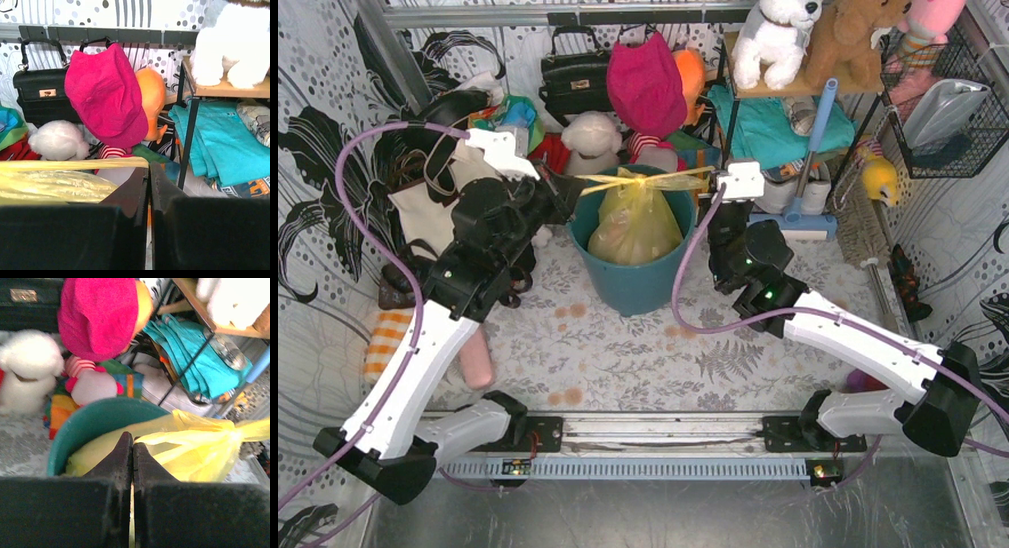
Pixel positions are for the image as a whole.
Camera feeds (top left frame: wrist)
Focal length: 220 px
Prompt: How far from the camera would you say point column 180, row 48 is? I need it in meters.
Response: Approximately 0.533 m.

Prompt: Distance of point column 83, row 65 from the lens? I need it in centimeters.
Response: 45.8 cm or so.

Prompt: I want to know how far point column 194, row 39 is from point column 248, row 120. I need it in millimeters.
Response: Roughly 216 mm in a straight line.

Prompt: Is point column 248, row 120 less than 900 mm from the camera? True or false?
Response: true

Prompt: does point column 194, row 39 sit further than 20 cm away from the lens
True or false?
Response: true

